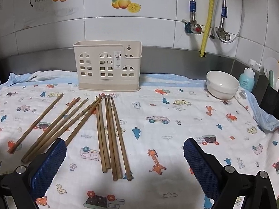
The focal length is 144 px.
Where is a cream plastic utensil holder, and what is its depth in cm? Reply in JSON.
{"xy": [108, 65], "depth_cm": 39.1}
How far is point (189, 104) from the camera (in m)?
0.376
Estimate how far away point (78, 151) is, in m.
0.245
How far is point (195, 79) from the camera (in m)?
0.527
